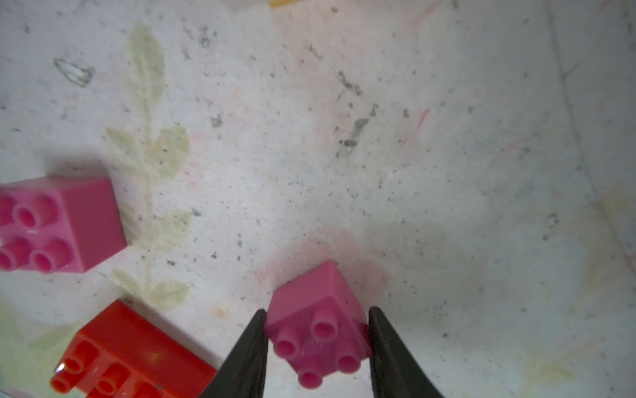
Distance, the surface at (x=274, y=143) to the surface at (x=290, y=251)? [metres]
~0.043 m
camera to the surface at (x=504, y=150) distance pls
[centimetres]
~8.0 cm
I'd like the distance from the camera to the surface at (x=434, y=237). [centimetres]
~9.1 cm
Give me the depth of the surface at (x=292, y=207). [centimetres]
~9.2 cm
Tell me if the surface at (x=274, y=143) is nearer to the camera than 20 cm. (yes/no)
yes
